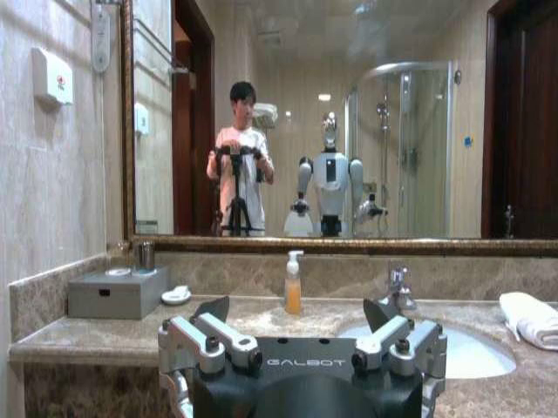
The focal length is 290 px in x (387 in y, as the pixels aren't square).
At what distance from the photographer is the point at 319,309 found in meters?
0.964

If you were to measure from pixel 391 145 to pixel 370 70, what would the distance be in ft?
1.838

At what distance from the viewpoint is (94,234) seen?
1.099 meters

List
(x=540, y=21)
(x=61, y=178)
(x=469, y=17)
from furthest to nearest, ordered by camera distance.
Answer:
(x=469, y=17) → (x=540, y=21) → (x=61, y=178)

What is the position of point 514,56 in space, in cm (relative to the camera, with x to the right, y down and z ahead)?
(159.3, -79.7, 190.0)

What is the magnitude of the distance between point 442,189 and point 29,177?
2.929 metres

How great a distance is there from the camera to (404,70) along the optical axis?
257.7 cm

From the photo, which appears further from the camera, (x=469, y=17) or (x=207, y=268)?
(x=469, y=17)

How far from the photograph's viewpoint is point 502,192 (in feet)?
6.678

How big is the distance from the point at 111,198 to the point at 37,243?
327 millimetres

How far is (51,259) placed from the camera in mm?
901

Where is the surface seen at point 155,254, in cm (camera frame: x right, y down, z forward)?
(-47.6, 12.0, 107.8)

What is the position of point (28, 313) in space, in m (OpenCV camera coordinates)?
(-0.731, 0.219, 0.822)

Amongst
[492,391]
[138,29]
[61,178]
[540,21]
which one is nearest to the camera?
[492,391]

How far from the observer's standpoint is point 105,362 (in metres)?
0.732

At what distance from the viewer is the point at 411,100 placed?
8.885 feet

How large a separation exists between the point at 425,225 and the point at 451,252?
75.65 inches

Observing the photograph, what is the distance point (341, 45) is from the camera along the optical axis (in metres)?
2.764

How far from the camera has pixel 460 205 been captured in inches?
95.11

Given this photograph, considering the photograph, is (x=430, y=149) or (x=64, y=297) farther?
(x=430, y=149)

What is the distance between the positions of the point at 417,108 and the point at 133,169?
2564 mm

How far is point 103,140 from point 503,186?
8.175ft

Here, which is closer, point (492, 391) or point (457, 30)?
point (492, 391)
